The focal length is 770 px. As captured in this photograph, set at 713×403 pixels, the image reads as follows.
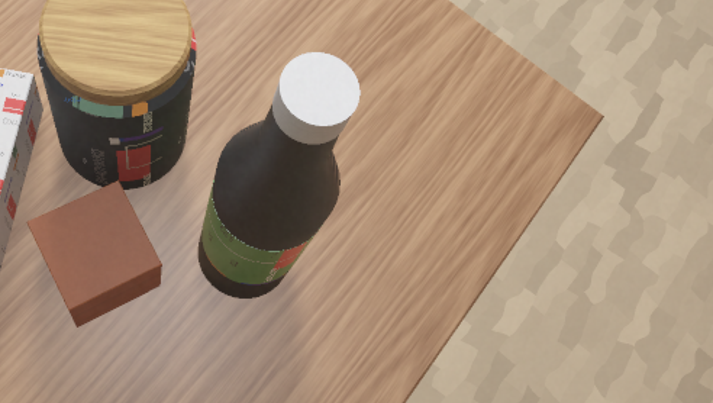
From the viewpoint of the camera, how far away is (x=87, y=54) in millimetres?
363

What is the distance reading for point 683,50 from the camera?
171.3 centimetres

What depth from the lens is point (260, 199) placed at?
33.6 centimetres

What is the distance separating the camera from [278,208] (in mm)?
338

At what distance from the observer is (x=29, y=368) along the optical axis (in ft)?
1.425

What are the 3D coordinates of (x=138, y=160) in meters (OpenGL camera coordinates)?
(-0.127, 0.024, -0.436)

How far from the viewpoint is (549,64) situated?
161.6cm

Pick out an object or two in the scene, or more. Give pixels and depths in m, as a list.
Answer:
- bottle (277, 179): 0.324 m
- block (97, 252): 0.411 m
- jar (118, 73): 0.364 m

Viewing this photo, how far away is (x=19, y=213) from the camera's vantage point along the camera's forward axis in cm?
46.1

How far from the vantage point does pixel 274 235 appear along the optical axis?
35.3 centimetres

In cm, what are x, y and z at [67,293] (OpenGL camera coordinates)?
(-15.6, -5.0, -40.0)
